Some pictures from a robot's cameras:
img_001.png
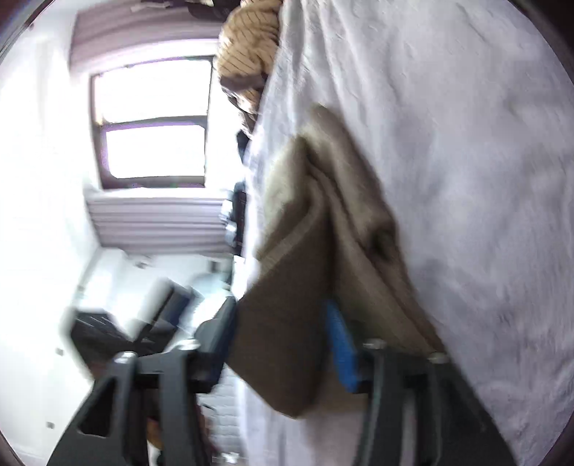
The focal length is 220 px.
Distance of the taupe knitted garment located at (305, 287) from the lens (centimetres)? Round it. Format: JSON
{"result_cm": 13}
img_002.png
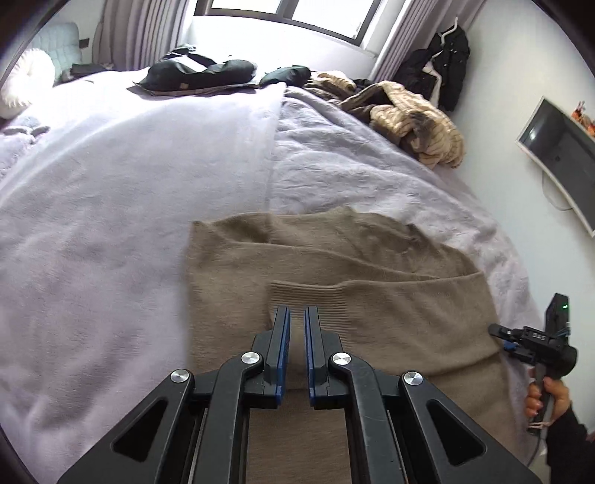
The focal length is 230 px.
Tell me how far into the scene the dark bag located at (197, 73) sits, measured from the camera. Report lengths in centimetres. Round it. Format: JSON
{"result_cm": 41}
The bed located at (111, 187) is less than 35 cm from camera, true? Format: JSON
{"result": true}
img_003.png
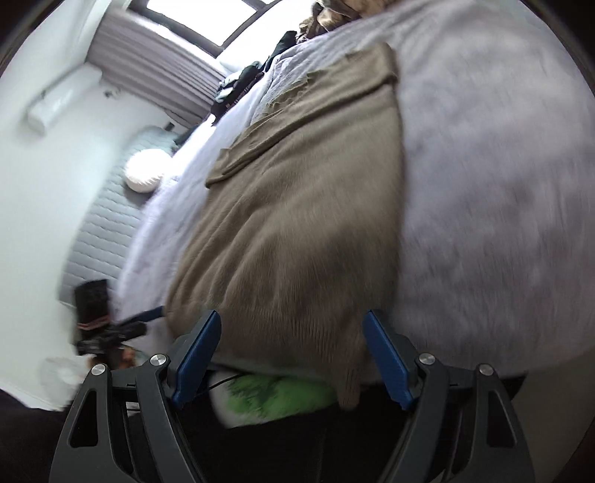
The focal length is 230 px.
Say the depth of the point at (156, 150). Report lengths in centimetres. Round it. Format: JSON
{"result_cm": 139}
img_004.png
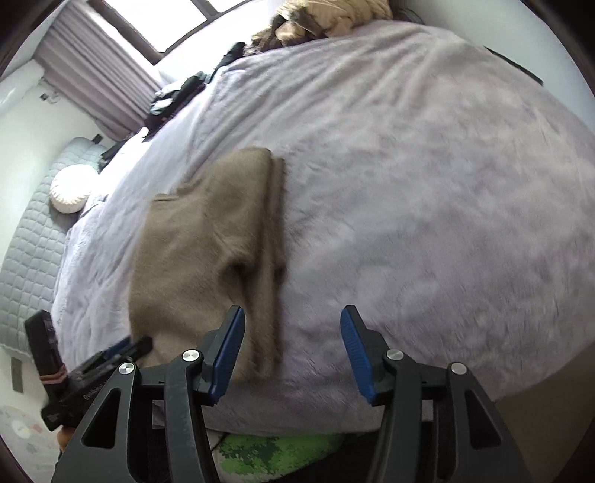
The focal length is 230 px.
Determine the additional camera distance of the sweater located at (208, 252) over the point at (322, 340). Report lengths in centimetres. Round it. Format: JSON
{"result_cm": 6}
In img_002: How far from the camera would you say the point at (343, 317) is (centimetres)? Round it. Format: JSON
{"result_cm": 20}
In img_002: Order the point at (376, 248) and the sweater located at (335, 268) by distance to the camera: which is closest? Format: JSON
{"result": "sweater located at (335, 268)"}
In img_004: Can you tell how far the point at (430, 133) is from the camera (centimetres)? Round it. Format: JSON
{"result_cm": 18}
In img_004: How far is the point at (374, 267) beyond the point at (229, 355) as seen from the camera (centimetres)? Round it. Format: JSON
{"result_cm": 6}
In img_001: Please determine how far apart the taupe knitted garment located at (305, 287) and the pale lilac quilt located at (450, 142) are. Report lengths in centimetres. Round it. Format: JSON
{"result_cm": 11}
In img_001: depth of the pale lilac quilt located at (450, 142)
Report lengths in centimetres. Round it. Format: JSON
{"result_cm": 6}
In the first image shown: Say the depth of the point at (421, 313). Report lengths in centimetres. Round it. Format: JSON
{"result_cm": 8}
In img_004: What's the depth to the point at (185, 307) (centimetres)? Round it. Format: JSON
{"result_cm": 18}
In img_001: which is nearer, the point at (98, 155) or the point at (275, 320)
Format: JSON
{"result": "point at (275, 320)"}
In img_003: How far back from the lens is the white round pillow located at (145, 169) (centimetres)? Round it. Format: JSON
{"result_cm": 128}
